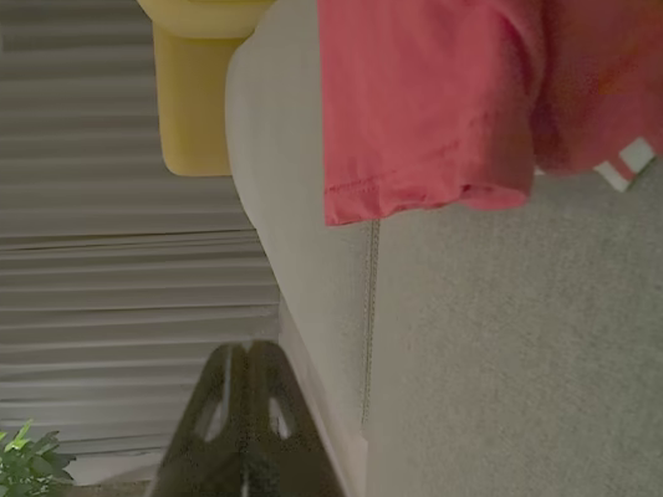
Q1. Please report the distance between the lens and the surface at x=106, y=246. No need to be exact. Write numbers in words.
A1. Twelve feet.

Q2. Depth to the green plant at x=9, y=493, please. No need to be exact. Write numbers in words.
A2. Ten feet.

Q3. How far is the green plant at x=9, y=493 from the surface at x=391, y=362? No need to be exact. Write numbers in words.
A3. Eleven feet.

